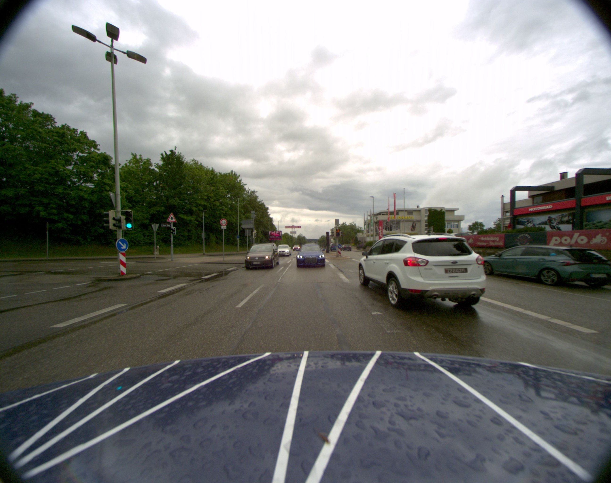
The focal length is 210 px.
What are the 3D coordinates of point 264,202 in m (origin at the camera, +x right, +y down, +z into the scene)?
(-11.02, -10.92, 56.21)

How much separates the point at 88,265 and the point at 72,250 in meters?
13.9

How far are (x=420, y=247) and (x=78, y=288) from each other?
12.0 m

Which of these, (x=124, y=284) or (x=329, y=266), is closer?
(x=124, y=284)

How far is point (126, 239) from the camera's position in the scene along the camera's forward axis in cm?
2711

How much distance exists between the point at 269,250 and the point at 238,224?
36.7 meters

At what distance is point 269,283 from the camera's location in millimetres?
9002

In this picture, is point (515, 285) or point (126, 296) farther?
point (515, 285)

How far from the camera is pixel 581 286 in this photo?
263 inches

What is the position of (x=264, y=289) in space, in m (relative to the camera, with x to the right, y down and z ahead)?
(-1.53, 1.65, 7.78)

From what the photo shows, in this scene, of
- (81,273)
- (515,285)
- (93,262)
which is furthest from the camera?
(93,262)

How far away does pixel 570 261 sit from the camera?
701cm

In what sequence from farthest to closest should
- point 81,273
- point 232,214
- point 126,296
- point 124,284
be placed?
1. point 232,214
2. point 81,273
3. point 124,284
4. point 126,296

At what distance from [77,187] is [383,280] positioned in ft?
98.5

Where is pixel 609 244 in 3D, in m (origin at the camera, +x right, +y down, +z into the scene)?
(13.34, 0.04, 9.46)

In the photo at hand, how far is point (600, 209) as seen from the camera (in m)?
21.8

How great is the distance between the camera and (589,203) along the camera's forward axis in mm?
22276

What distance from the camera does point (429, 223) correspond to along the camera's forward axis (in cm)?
6518

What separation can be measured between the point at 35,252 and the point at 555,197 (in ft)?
207

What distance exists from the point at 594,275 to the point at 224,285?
12.1 m

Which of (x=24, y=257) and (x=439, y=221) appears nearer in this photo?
(x=24, y=257)

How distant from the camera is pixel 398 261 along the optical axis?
4.71 m

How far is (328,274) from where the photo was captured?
10730mm
